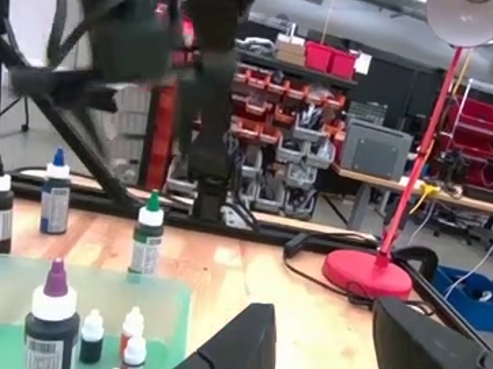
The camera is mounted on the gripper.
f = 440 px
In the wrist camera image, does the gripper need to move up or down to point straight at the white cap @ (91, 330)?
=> Down.
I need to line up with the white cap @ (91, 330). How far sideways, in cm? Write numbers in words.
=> Left eighteen centimetres.
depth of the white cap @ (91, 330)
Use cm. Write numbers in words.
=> Thirty-eight centimetres.
